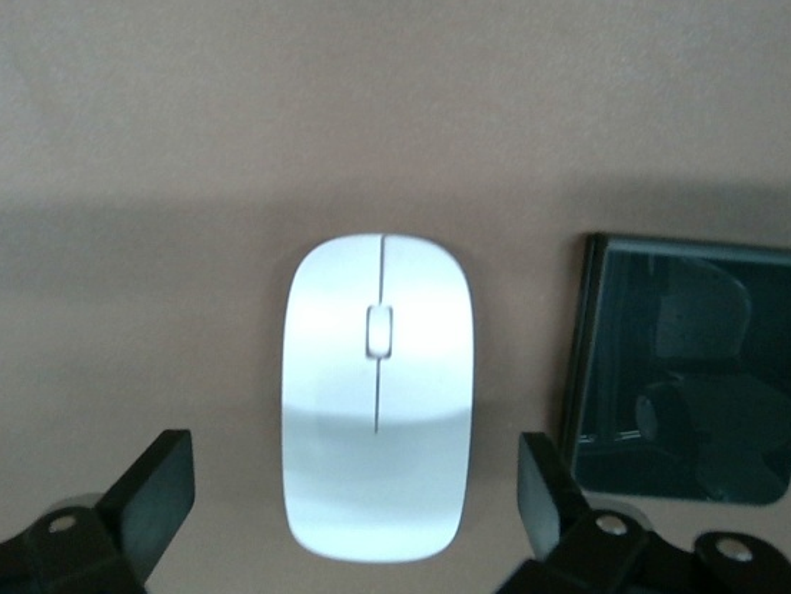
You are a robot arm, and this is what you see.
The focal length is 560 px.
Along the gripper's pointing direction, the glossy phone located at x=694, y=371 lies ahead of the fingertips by 0.006 m.
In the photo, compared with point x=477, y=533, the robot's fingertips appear higher.
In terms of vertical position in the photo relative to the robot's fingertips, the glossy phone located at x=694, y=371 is further up.
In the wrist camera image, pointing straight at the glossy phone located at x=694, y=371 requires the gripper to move up.
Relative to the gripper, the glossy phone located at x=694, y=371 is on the right.
